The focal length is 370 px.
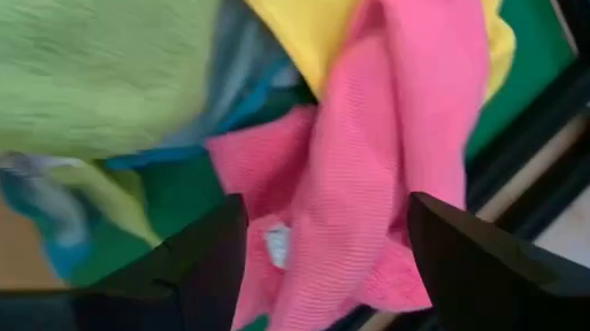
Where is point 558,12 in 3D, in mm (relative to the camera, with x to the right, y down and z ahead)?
(175, -102, 244)

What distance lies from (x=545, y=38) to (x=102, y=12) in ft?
0.877

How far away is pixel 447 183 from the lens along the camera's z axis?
0.625ft

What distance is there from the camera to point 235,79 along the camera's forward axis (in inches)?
6.76

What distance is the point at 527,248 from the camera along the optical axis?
0.071 meters

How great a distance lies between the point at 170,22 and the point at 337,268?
0.400ft

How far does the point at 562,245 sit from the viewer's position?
29.2 cm

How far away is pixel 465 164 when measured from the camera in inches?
9.84

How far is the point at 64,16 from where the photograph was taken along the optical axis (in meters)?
0.106

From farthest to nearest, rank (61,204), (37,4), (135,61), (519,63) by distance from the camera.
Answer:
(519,63), (61,204), (135,61), (37,4)

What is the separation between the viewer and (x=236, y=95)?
17.6 cm

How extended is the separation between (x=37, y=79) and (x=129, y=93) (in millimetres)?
27

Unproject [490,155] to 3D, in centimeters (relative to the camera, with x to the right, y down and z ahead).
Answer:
(13.1, -0.7, 24.9)

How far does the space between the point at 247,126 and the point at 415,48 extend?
0.090 meters

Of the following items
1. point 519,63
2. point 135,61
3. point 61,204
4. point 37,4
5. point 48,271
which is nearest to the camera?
point 37,4

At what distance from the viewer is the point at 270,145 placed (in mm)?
188

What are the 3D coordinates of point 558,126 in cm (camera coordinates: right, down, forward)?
(17.6, -2.6, 24.8)

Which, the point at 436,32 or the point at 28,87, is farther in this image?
the point at 436,32

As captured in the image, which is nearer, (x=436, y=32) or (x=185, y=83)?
(x=185, y=83)

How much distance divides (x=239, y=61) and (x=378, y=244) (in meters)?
0.106

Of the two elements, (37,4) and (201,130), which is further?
(201,130)

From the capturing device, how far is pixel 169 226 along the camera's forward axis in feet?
0.649

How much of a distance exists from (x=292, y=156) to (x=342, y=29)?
6.9 centimetres
